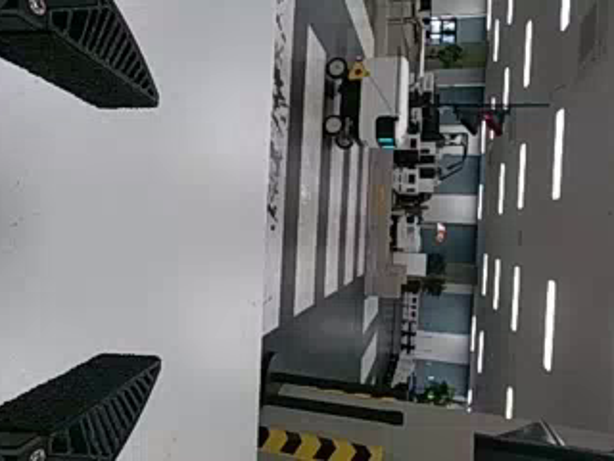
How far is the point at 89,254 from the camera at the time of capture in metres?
0.303

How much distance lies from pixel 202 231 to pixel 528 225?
26.363ft

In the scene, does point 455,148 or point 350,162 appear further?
point 455,148

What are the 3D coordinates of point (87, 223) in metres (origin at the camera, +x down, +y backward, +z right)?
(-0.005, -0.301, -0.158)

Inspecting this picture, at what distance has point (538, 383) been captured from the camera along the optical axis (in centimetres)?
612.8

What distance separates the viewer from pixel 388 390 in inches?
99.01

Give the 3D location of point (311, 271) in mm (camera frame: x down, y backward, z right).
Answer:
(355, -3604, 42)

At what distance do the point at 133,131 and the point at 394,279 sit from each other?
655.1 centimetres

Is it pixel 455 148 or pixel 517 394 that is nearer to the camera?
pixel 517 394

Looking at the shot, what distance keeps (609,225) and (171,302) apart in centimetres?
481.6

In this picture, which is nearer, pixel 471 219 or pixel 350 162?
pixel 350 162

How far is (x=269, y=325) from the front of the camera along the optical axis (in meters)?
2.721

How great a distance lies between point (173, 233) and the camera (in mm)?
401

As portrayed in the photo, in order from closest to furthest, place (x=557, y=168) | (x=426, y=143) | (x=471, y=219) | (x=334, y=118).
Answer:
(x=334, y=118) < (x=557, y=168) < (x=426, y=143) < (x=471, y=219)

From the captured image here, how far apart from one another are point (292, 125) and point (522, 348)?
6364mm

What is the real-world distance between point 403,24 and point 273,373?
249.14 inches

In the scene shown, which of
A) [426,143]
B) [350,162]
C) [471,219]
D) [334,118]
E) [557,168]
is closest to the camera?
[334,118]

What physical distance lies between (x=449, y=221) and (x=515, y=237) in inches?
122.15

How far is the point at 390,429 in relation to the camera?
2.438 meters

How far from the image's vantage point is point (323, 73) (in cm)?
364.7

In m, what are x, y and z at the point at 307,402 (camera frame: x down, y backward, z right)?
(0.934, -2.264, 0.005)

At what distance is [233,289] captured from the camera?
523mm

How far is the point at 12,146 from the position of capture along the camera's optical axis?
245mm
